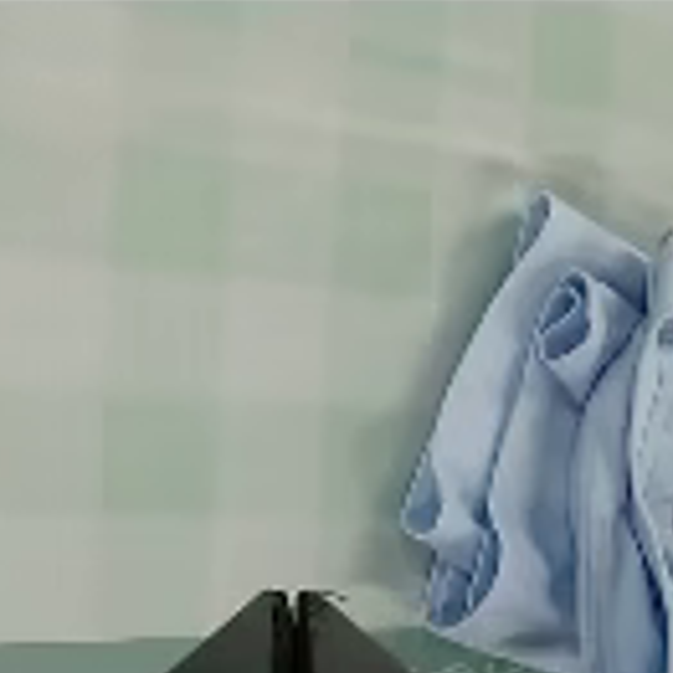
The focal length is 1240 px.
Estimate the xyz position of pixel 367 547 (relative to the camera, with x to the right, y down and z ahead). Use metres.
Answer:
(0.011, 0.073, 0.424)

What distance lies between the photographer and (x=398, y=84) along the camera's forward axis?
43.2 cm

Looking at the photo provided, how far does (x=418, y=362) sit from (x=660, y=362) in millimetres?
82

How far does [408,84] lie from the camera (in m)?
0.434

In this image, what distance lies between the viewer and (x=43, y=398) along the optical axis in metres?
0.368

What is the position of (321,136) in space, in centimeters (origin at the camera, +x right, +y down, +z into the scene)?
(-0.5, -6.6, 41.7)

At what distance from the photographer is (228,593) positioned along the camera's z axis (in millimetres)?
397

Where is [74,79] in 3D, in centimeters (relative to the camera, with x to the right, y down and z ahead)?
(-7.8, -7.7, 37.5)

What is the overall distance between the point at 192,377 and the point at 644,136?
0.210 meters

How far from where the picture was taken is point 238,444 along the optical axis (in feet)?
1.313

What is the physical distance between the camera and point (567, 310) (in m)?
0.442

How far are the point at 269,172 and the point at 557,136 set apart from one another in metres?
0.120

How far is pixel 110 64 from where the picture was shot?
38.1 cm

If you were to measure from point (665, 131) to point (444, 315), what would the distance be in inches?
4.97

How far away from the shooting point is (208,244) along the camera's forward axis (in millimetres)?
396

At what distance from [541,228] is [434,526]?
113 mm

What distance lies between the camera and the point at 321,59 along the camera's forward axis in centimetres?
41.7

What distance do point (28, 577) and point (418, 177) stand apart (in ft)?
0.621
